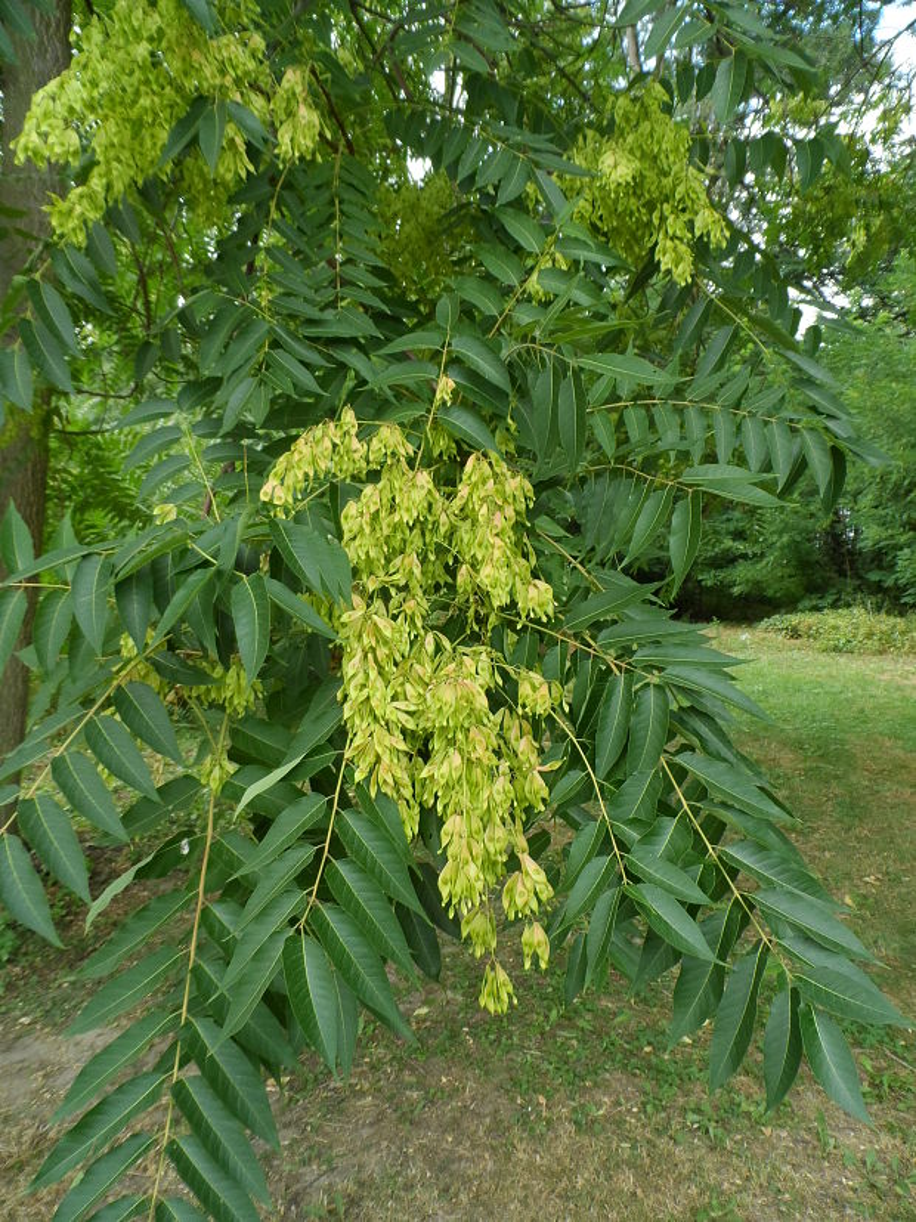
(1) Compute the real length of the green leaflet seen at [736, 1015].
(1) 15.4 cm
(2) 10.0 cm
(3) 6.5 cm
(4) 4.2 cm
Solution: (2) 10.0 cm
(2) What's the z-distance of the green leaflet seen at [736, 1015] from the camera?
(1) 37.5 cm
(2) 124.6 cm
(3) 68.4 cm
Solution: (3) 68.4 cm
